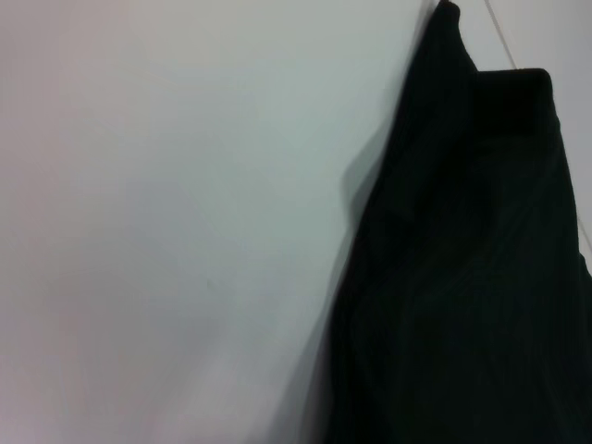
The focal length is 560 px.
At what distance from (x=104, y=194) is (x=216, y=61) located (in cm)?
5.7

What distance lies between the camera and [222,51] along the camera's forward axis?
0.174 m

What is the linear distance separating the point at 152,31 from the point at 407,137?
0.120 meters

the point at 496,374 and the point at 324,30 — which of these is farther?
the point at 496,374

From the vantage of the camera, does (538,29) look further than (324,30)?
Yes

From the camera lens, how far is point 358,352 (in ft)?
0.647

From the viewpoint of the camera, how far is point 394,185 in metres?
0.221

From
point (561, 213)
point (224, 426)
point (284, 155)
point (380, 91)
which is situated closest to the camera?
point (224, 426)

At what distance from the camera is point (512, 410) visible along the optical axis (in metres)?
0.270

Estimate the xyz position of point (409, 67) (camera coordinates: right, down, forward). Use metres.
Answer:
(0.054, -0.072, 0.257)

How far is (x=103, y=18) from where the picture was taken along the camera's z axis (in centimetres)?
14.4

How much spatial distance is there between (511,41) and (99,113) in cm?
29.4

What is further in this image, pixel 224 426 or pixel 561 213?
pixel 561 213

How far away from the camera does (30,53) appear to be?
130 millimetres

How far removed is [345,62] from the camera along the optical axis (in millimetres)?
221

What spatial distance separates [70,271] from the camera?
0.134 m

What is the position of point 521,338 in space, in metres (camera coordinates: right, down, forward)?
(0.114, 0.056, 0.281)

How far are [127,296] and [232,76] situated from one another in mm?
76

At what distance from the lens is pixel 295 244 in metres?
0.192

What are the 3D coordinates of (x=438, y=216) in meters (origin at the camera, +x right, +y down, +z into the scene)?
(0.058, -0.003, 0.221)

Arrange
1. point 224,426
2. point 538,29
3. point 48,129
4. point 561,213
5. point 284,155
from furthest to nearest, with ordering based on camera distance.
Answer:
point 538,29 → point 561,213 → point 284,155 → point 224,426 → point 48,129

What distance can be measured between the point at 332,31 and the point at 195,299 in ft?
0.388
